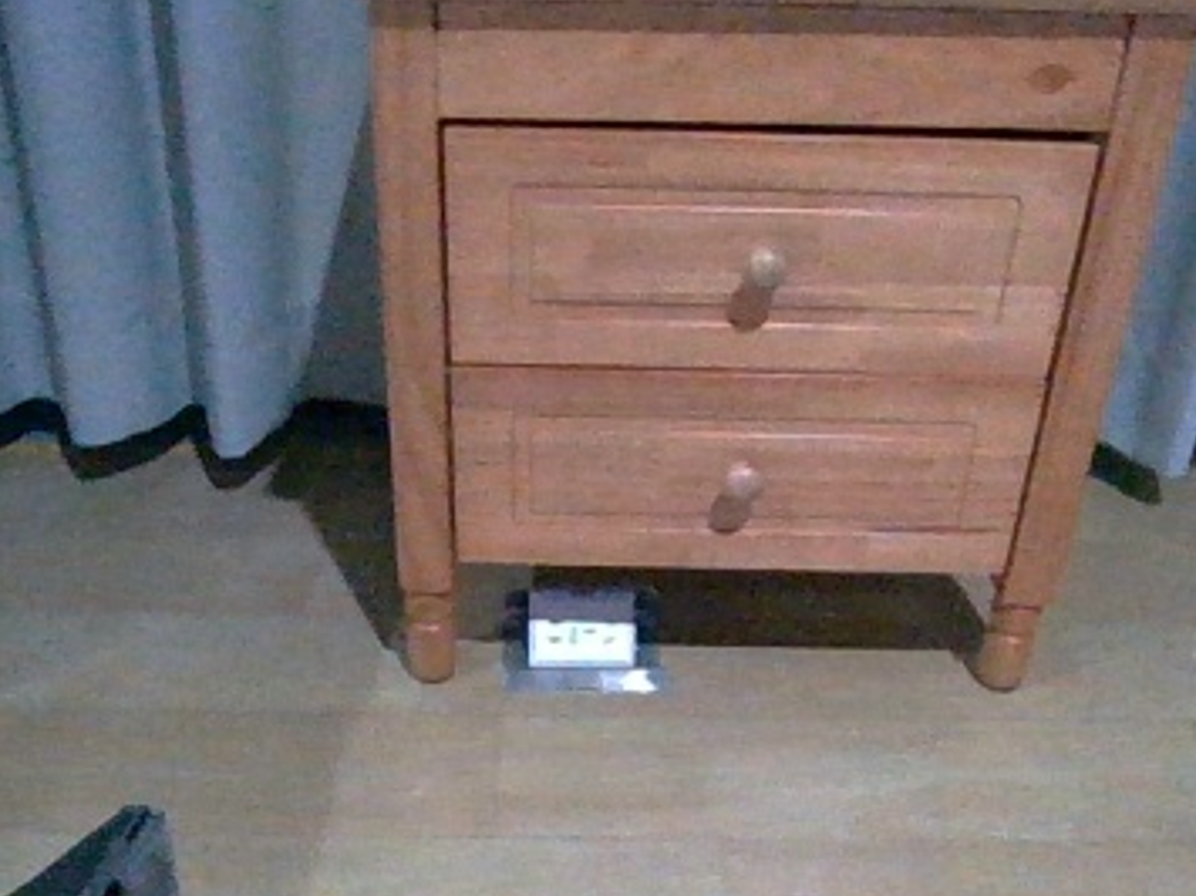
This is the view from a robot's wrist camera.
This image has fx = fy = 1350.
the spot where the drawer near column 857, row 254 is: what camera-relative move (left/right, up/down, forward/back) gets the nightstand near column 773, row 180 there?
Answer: Right: 53 mm, then down: 37 mm, then forward: 22 mm.
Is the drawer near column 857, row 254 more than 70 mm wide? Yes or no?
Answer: Yes.
